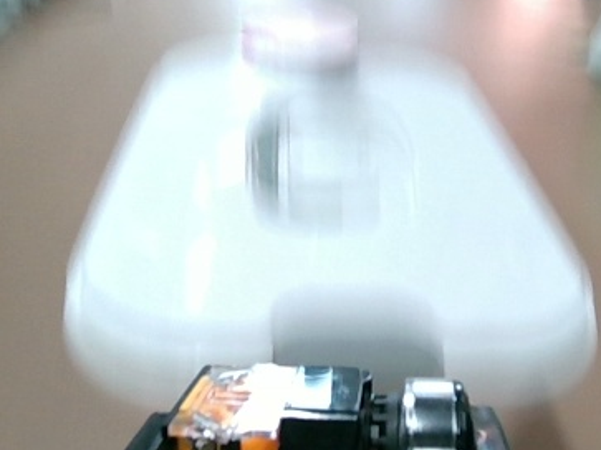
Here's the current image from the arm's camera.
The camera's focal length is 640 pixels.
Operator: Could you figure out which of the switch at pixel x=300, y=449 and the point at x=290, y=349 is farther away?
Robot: The point at x=290, y=349
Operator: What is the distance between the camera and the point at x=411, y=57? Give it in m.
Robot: 1.072 m
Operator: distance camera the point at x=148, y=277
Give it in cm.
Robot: 28.2 cm
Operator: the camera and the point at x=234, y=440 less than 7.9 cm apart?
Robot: No
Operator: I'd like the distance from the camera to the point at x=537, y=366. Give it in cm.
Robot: 24.3 cm
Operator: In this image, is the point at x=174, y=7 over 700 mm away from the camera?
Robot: Yes
